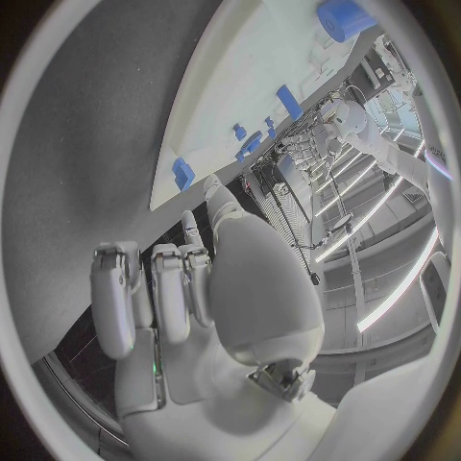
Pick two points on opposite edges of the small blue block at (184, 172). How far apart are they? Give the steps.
Real span: about 2.1 cm
Edges: (175, 178), (191, 168)
Apparent span = sqrt((191 - 175)^2 + (178 - 168)^2) = 19 px
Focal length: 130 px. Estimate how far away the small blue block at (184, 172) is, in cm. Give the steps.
Depth = focal length * real span / apparent span = 130 * 2.1 / 19 = 14.4 cm
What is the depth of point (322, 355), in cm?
118.7
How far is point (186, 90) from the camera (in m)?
0.064
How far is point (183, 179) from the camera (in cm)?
13.3
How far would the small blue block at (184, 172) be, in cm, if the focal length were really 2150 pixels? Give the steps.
Depth = focal length * real span / apparent span = 2150 * 2.1 / 19 = 237.6 cm
